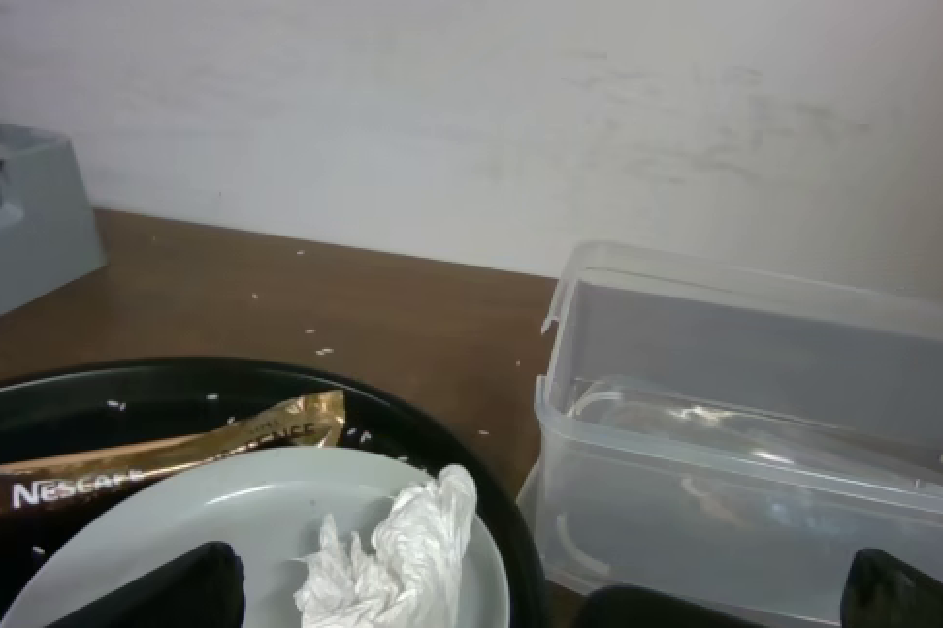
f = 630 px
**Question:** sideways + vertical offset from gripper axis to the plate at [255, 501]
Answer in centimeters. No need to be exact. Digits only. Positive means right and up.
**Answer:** -14, -12

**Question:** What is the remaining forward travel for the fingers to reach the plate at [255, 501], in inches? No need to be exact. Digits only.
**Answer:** 7

